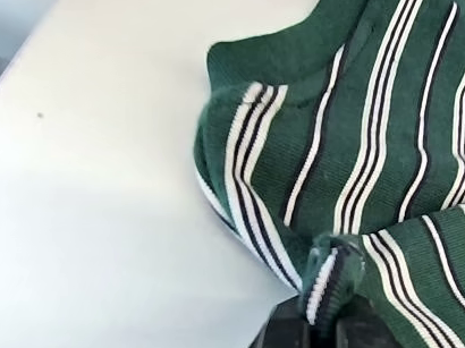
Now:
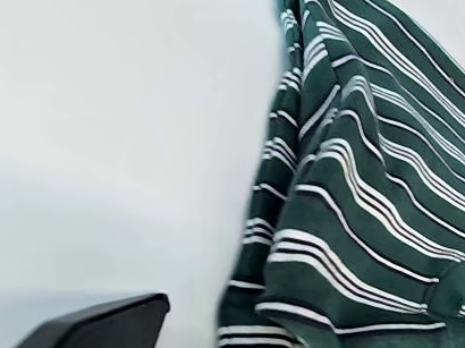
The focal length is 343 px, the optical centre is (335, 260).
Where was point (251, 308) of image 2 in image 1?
moved
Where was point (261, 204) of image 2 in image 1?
moved
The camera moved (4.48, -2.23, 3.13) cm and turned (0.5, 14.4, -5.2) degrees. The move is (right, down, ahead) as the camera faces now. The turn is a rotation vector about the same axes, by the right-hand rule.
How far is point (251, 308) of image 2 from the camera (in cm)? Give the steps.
Match in image 1: it moved, so can't triangulate
Depth by eye ~ 12.2 cm
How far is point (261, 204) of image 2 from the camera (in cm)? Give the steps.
Match in image 1: it moved, so can't triangulate
Depth by eye ~ 13.8 cm
